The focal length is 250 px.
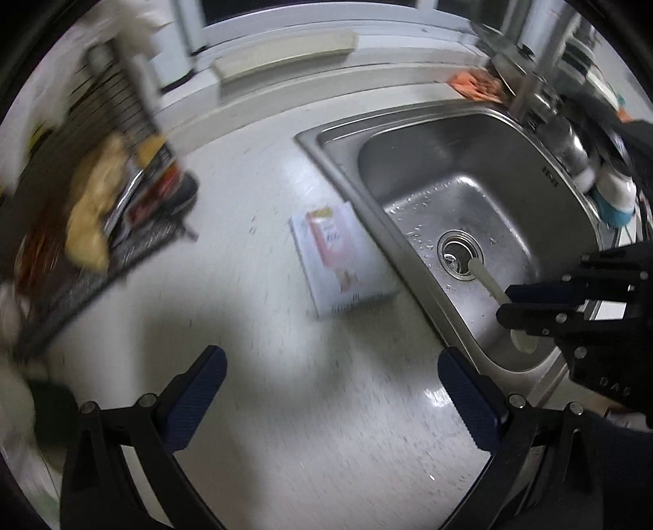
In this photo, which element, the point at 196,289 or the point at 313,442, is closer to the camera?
the point at 313,442

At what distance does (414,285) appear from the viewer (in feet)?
0.639

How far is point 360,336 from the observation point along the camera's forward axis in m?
0.184

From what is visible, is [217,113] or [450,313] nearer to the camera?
[450,313]

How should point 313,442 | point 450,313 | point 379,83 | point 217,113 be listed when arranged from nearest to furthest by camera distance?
point 313,442 < point 450,313 < point 217,113 < point 379,83

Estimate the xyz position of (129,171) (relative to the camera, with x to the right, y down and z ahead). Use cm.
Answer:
(-18.1, -9.2, 15.8)

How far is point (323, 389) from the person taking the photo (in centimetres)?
16.9

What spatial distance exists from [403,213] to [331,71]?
276mm

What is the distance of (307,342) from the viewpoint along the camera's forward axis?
18.2 cm

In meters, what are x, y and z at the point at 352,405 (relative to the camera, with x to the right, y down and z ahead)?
(0.018, 0.099, 0.165)

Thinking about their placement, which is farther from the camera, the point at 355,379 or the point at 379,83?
the point at 379,83

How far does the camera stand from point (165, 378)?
166 mm

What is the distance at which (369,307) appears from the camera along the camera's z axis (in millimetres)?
193

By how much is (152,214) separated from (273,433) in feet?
0.641

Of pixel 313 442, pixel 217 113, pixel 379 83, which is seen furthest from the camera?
pixel 379 83

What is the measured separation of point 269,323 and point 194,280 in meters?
0.082

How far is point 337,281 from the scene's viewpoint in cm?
19.9

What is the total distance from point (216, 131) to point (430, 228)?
389 mm

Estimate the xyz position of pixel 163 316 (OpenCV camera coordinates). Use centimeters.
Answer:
(-14.8, 4.0, 18.5)

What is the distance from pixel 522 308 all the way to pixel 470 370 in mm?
98

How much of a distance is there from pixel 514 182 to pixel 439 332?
438mm

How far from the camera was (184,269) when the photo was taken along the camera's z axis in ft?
0.662

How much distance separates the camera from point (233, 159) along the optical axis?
24.9 centimetres
